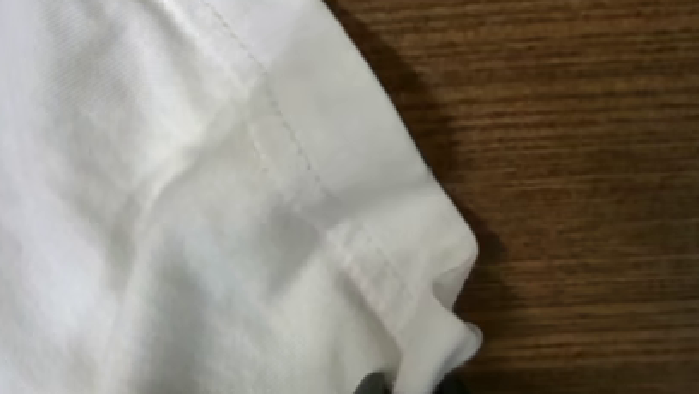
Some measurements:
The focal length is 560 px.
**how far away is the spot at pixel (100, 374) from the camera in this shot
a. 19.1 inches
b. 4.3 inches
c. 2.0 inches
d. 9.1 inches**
b

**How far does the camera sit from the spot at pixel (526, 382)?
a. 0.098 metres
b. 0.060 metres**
a

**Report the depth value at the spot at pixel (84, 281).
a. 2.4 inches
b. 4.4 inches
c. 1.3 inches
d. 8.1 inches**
b

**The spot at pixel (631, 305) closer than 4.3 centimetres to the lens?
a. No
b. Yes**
a

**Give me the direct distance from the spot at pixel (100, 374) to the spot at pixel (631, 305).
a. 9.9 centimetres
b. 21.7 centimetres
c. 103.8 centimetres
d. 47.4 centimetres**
a

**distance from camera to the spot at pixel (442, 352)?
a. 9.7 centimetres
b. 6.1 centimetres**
a

